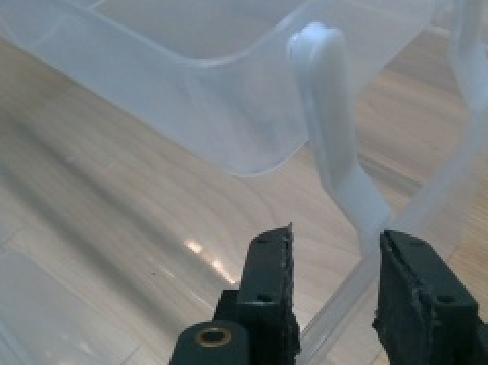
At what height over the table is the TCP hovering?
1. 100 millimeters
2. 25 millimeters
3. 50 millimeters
1

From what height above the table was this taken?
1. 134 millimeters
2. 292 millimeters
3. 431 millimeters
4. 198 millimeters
4

